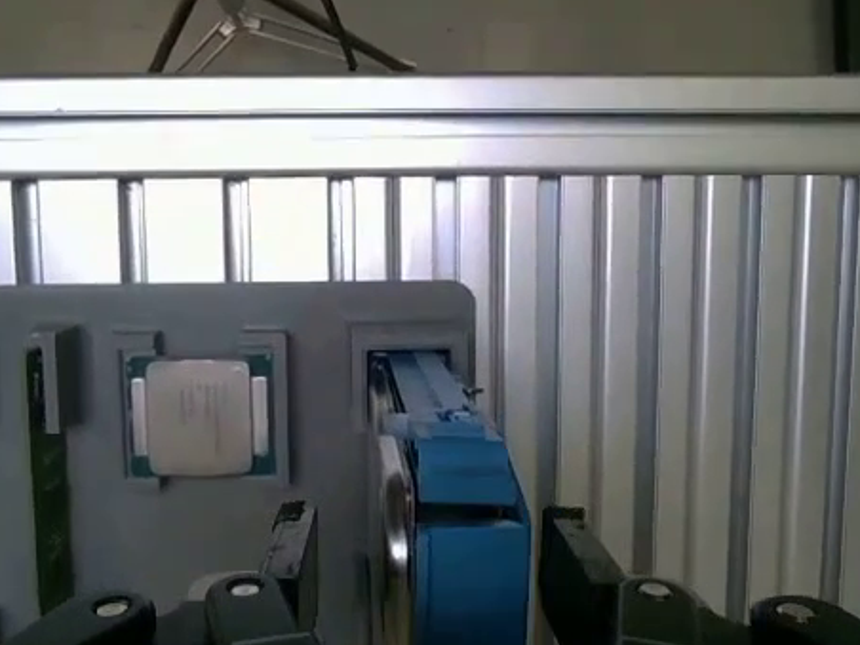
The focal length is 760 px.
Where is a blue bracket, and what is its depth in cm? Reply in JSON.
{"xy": [474, 529], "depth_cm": 13.6}
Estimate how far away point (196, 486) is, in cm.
28.3
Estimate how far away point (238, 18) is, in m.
0.906
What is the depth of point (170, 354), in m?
0.276
